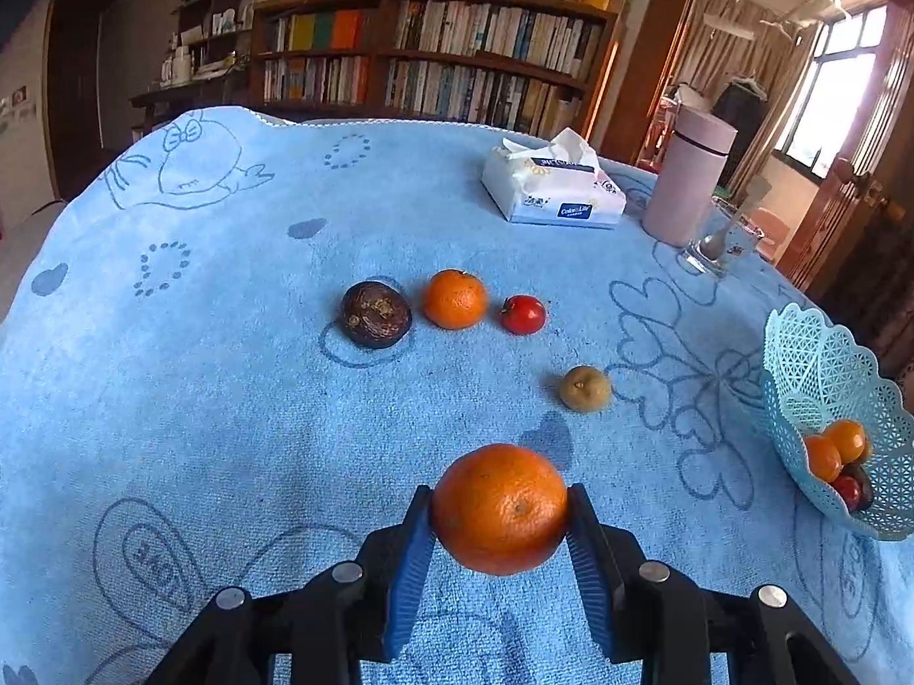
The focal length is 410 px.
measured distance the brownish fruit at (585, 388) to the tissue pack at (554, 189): 9 inches
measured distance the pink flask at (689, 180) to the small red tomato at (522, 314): 11 inches
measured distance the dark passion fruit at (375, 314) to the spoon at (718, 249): 14 inches
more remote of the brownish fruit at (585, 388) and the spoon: the spoon
